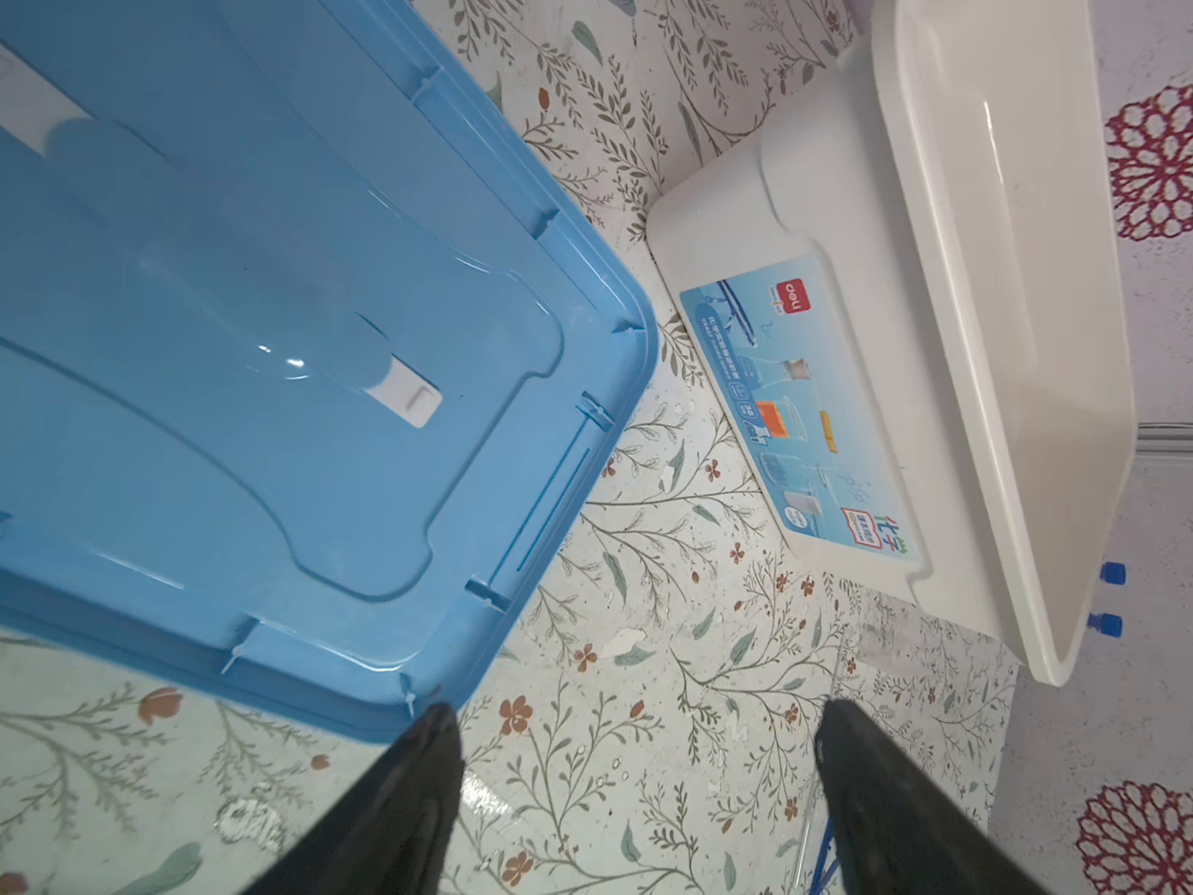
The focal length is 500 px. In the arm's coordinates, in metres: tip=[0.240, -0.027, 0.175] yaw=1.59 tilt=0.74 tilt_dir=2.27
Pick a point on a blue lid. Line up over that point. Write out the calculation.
Blue lid: at (283, 250)
Spot straight below the gripper: (426, 552)
Offset right in the image: about -0.051 m
Offset up in the image: about 0.119 m
Image right, in the arm's axes = (cos(yaw), sin(yaw)) = (cos(1.59), sin(1.59)) = (-0.019, 1.000)
Image up, in the arm's axes = (-sin(yaw), cos(yaw)) = (-1.000, -0.019)
Move = offset right * image right + offset up * image up = -0.051 * (-0.019, 1.000) + 0.119 * (-1.000, -0.019) = (-0.118, -0.053) m
Goal = tip + move = (0.240, -0.027) + (-0.118, -0.053) = (0.122, -0.080) m
Length of the move = sqrt((-0.118)^2 + (-0.053)^2) = 0.129 m
Already lined up (within 0.02 m)? 0.129 >= 0.02, so no
